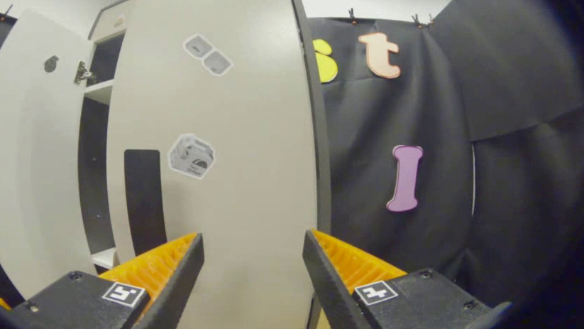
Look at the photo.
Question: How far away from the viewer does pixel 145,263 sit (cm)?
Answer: 9 centimetres from the camera.

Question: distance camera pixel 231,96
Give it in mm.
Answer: Maybe 281 millimetres.

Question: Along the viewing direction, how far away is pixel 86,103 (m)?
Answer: I'd estimate 0.35 metres.

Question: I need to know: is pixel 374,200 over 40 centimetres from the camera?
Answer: Yes

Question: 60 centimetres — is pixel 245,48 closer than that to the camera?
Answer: Yes

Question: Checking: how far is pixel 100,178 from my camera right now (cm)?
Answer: Pixel 100,178 sits about 41 centimetres away.

